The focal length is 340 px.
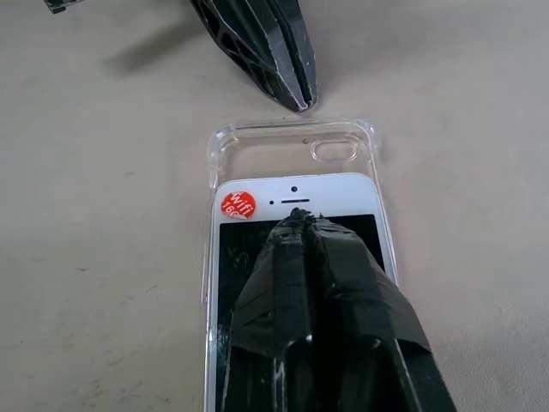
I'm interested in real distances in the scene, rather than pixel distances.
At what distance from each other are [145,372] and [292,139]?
0.299 ft

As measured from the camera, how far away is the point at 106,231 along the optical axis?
116 mm

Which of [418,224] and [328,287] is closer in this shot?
[328,287]

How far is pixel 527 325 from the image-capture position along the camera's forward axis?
3.91 inches

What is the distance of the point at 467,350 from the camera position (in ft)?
0.324

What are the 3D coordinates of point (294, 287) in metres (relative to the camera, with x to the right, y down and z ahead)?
(0.005, 0.015, 0.062)

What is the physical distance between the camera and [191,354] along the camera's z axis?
0.103 m

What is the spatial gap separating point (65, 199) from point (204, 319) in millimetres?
67

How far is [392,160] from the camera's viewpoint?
12.0cm

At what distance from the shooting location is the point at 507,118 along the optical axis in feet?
0.391

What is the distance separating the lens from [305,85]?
0.121 metres

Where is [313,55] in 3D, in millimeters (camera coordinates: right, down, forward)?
(16, -54, 122)

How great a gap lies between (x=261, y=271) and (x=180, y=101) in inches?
3.48

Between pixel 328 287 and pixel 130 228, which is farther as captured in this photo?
pixel 130 228

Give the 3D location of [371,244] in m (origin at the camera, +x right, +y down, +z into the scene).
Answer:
(0.031, 0.012, 0.103)

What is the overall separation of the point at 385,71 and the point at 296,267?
98mm

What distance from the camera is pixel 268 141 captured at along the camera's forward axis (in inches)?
4.93

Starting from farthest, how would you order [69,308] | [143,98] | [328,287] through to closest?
1. [143,98]
2. [69,308]
3. [328,287]

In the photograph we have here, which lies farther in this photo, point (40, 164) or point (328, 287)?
point (40, 164)

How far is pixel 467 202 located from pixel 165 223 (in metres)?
0.103

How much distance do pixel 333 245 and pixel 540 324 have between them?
7.6cm

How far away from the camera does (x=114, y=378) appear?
0.332 ft

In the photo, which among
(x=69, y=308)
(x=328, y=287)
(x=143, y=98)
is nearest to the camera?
(x=328, y=287)
